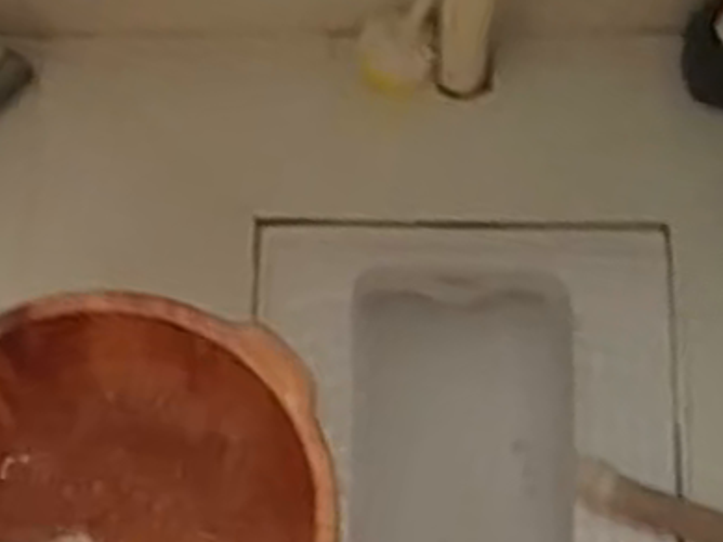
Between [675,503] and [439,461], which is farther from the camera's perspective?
[439,461]

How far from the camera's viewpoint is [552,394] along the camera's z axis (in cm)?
139.1

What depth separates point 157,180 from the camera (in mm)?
1523

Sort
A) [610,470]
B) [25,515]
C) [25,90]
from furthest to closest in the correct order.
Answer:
[25,90] → [610,470] → [25,515]

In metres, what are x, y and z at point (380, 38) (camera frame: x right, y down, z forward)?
(0.019, -0.239, 1.426)

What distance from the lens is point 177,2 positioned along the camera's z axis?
144.2 centimetres

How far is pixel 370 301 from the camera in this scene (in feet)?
4.70

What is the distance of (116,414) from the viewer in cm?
121.6

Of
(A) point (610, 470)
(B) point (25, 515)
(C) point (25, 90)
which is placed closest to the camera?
(B) point (25, 515)

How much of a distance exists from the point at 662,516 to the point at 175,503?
45.8cm

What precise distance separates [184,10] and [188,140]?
0.482 ft

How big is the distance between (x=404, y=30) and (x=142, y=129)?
312 mm

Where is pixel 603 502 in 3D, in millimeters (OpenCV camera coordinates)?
(231, 221, 1302)

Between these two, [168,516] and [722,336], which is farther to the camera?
[722,336]

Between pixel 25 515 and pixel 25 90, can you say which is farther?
pixel 25 90

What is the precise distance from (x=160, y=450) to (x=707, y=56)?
679mm

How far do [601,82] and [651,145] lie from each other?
87mm

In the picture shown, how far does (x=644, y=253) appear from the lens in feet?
4.47

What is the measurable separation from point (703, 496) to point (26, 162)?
0.83 m

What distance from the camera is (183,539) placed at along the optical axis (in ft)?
4.02

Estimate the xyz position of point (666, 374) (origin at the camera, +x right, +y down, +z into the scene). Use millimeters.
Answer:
(301, 102, 1353)

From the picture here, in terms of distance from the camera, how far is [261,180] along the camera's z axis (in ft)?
5.07

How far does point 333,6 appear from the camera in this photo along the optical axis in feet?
4.67
